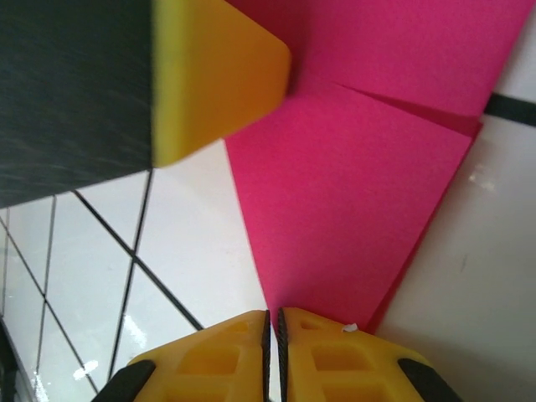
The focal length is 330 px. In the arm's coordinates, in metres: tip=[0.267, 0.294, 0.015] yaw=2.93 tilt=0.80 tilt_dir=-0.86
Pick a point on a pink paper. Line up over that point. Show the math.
Pink paper: pixel (343, 175)
Spot straight below the gripper: (284, 321)
Gap right in the image ~ 0.021 m
Gap up in the image ~ 0.041 m
Image right, in the arm's axes = (cos(yaw), sin(yaw)) = (cos(2.93), sin(2.93)) = (-0.978, 0.210)
Image up, in the arm's axes = (-sin(yaw), cos(yaw)) = (-0.210, -0.978)
Move = gap right * image right + gap up * image up = 0.021 * (-0.978, 0.210) + 0.041 * (-0.210, -0.978) = (-0.029, -0.036) m
Target = tip + move = (0.267, 0.294) + (-0.029, -0.036) = (0.238, 0.258) m
Distance to move = sqrt((-0.029)**2 + (-0.036)**2) = 0.046 m
Lined up before moving (within 0.02 m)? 0.046 >= 0.02, so no
